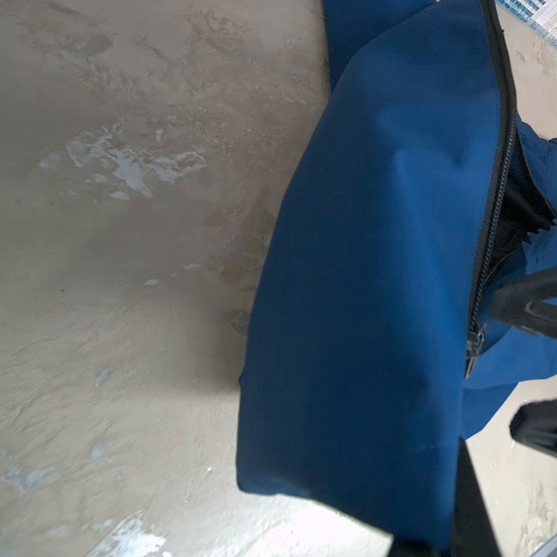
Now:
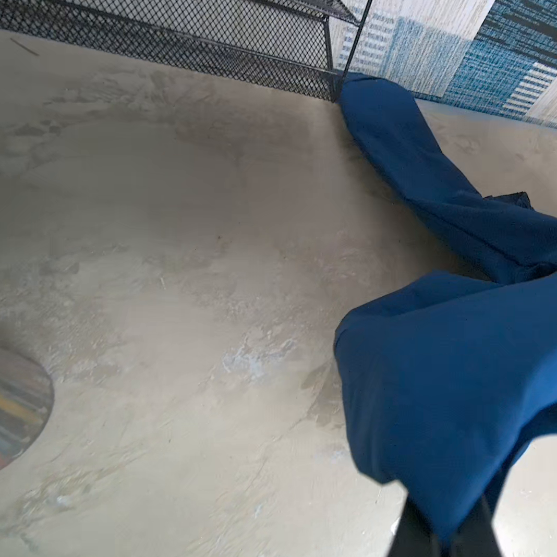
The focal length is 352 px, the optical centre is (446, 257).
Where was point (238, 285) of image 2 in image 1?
[113, 45]
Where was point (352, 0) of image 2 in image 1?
out of view
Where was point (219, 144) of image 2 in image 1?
out of view
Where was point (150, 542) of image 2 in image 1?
out of view
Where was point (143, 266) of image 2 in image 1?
out of view
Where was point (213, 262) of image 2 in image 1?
out of view
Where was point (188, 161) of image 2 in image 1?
out of view
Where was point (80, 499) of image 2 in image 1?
out of view
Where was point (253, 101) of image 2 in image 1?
out of view
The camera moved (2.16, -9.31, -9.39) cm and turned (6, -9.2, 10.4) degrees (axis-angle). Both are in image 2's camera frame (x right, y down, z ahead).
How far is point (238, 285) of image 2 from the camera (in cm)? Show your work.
In image 1: (113, 45)
Lens distortion: small, but non-square pixels can throw off triangulation
Depth ~ 36.7 cm
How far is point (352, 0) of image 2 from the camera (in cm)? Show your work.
In image 1: out of view, so can't triangulate
Depth ~ 46.6 cm
